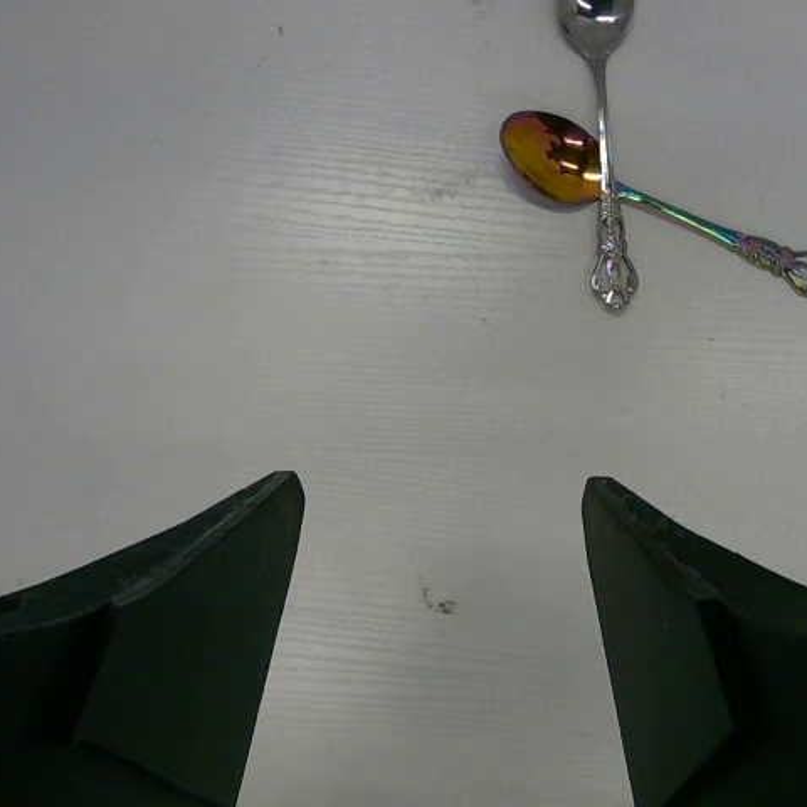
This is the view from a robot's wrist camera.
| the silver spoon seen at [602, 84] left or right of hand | right |
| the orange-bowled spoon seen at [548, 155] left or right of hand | right |
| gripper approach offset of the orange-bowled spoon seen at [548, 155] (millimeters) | 174 |
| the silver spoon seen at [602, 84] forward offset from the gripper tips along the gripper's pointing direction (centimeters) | 21 |
